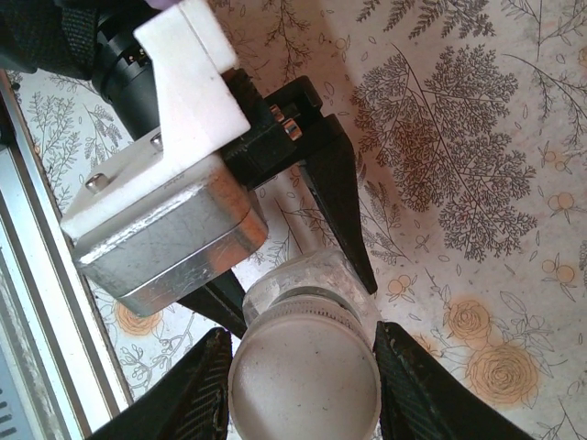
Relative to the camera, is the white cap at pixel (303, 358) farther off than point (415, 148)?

No.

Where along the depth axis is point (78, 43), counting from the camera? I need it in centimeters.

Roughly 13.7 centimeters from the viewpoint.

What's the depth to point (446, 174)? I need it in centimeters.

24.0 centimeters, roughly.

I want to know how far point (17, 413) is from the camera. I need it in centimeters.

Maybe 29.0 centimeters.

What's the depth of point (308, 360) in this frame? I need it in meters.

0.088 meters or so.

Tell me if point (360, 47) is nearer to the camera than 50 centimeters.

Yes.

